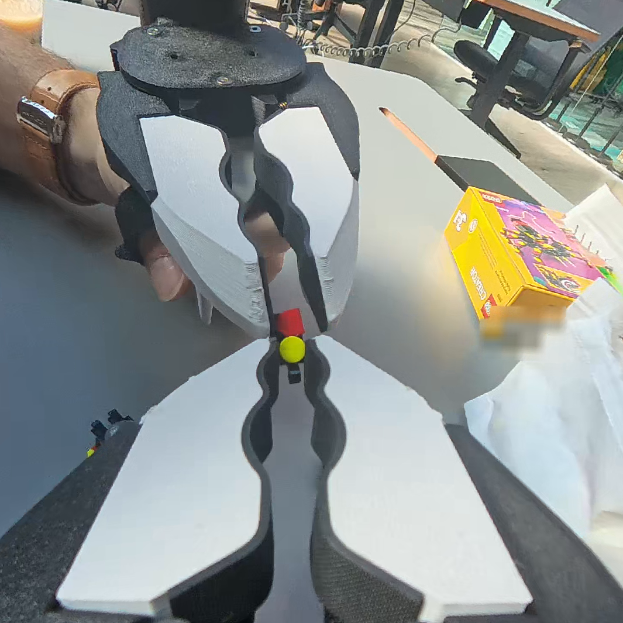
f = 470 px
(1) Depth estimate for the spot at pixel 559,521, please.
Solution: approx. 7.2 centimetres
(2) Range to the spot at pixel 444,553?
Solution: approx. 6.6 centimetres
(3) Which one is farther, camera-wise: the spot at pixel 438,508 or the spot at pixel 133,112?
Solution: the spot at pixel 133,112
(4) please estimate depth for the spot at pixel 541,140
Solution: approx. 397.3 centimetres
(5) The spot at pixel 425,489: more than 3.3 centimetres from the lens or not? Yes or no?
Solution: yes
